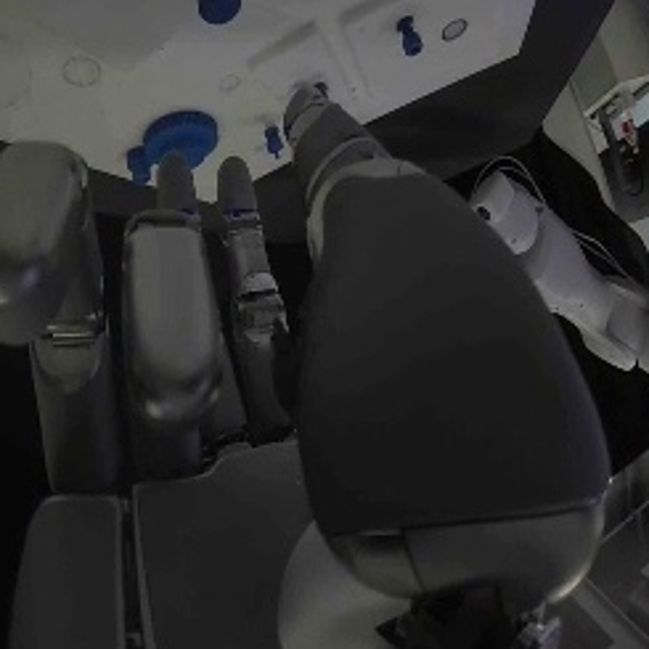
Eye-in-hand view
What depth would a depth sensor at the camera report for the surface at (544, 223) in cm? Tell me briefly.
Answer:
Along the camera's viewing axis, the surface at (544, 223) is 45.0 cm out.
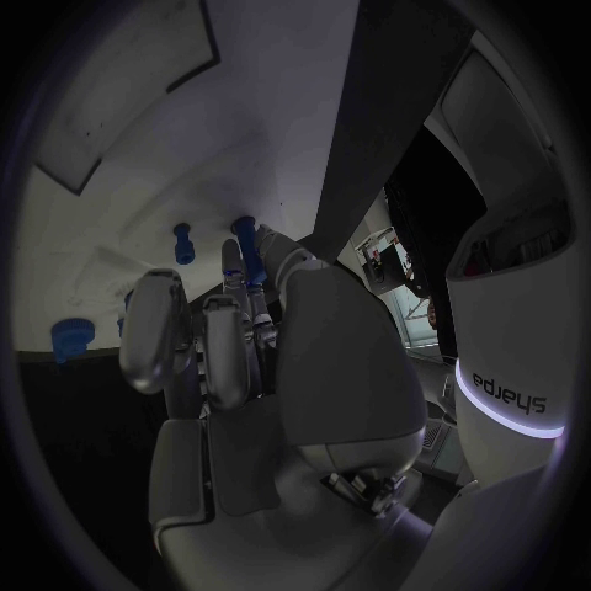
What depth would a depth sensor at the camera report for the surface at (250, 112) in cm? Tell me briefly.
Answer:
Along the camera's viewing axis, the surface at (250, 112) is 6.3 cm out.
